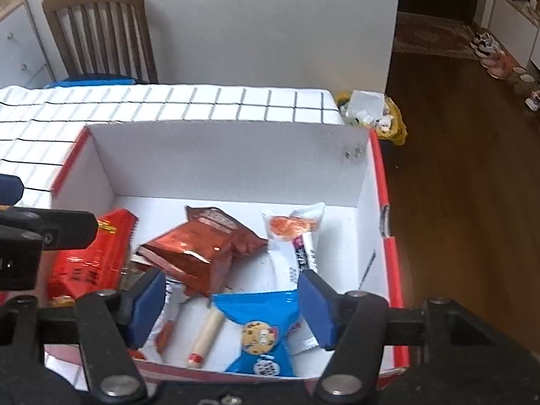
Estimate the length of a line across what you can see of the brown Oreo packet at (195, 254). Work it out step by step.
Real span ≈ 7.2 cm
Edge pixels: (172, 277), (232, 218)
Span in pixels = √((232 - 172)² + (277 - 218)²) = 84 px
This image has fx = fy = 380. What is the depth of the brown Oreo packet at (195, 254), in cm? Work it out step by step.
Depth = focal length × real span / span in pixels = 380 × 7.2 / 84 = 32.6 cm
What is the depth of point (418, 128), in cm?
154.0
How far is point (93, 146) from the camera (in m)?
0.357
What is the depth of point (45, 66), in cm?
125.0
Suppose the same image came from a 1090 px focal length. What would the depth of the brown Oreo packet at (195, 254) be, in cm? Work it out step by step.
Depth = focal length × real span / span in pixels = 1090 × 7.2 / 84 = 93.4 cm
